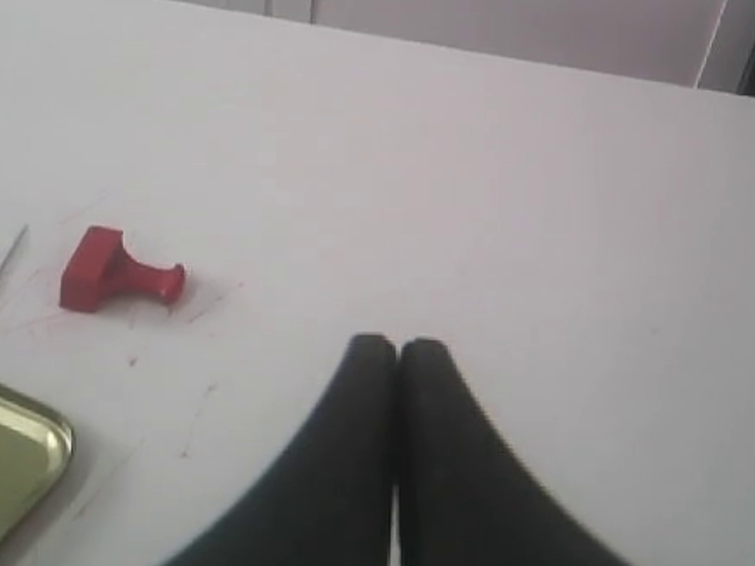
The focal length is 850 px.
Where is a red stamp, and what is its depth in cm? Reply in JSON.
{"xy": [115, 273], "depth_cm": 42.7}
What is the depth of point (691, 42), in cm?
83.5
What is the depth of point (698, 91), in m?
0.711
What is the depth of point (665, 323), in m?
0.455
